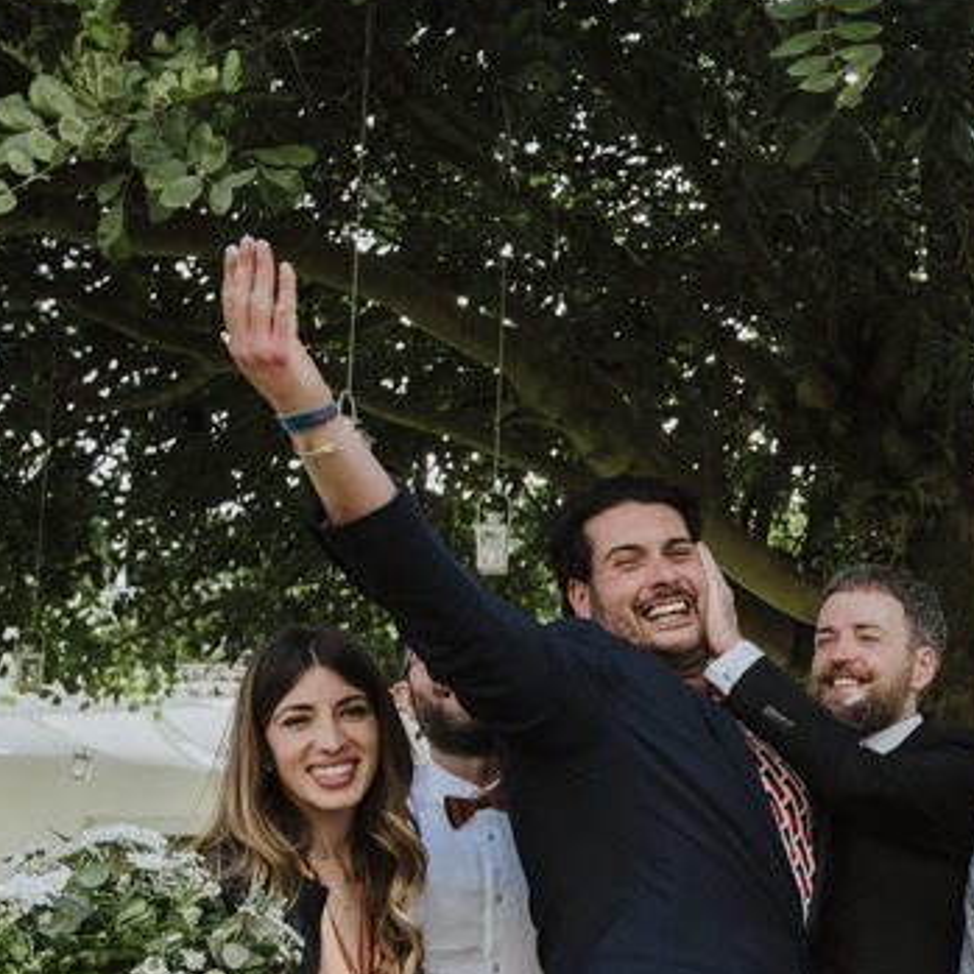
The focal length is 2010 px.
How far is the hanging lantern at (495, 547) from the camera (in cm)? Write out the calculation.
Edges: (492, 507), (494, 577)
Real span ≈ 23.2 cm
Span in the image = √((494 - 492)² + (577 - 507)²) = 70 px
Depth = focal length · real span / span in the image = 2010 · 23.2 / 70 = 666.2 cm
